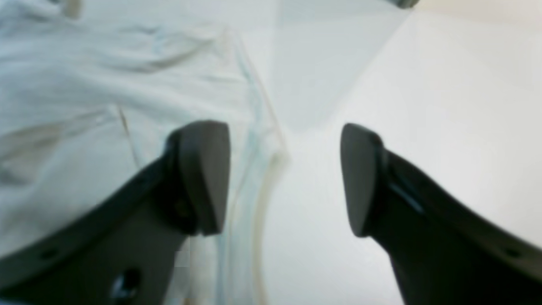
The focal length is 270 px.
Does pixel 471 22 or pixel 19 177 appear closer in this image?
pixel 19 177

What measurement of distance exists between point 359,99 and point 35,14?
0.391 meters

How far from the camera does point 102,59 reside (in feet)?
0.985

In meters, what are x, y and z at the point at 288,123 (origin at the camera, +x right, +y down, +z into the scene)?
(0.018, -0.029, 0.270)

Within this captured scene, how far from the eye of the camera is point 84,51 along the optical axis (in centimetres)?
30.4

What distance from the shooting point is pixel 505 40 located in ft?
1.140

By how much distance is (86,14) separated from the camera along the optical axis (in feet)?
1.102

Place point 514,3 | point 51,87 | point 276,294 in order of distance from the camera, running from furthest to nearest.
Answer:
point 514,3 → point 51,87 → point 276,294

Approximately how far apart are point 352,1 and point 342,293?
36.4cm

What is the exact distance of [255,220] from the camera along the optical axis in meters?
0.222

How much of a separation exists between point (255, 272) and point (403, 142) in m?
0.188

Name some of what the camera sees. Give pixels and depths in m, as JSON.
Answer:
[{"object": "t-shirt", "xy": [69, 108], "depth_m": 0.266}]

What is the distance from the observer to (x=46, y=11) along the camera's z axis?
0.334m

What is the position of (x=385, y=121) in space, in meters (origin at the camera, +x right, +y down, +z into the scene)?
(0.120, -0.032, 0.277)

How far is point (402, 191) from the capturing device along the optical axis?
0.073 meters

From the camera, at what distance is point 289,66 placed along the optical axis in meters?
0.309

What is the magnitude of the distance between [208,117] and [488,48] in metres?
0.367

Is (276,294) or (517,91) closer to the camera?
(276,294)
